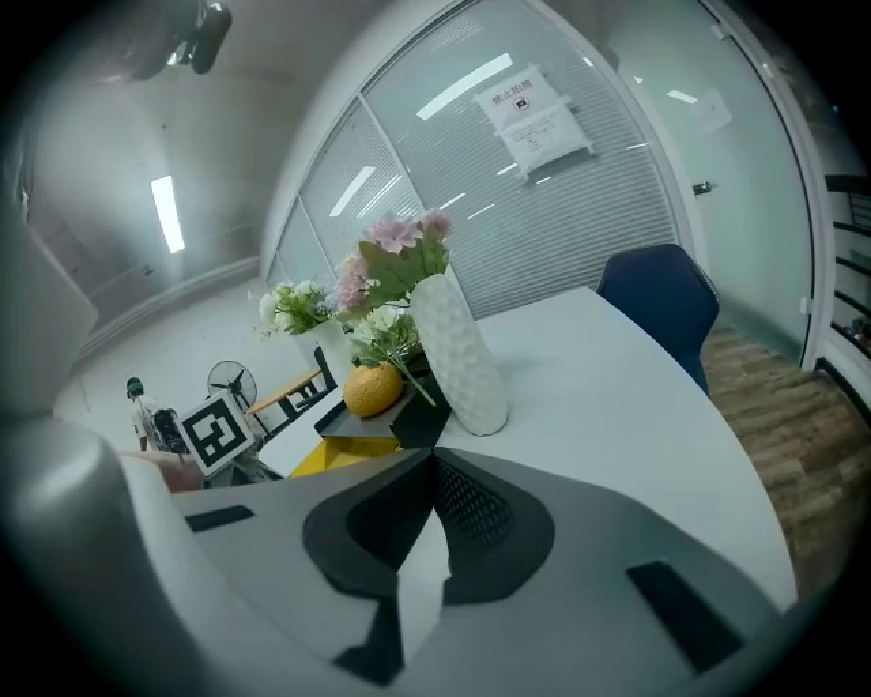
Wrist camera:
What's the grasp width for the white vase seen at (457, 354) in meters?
0.066

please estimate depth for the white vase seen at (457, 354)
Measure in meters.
0.218

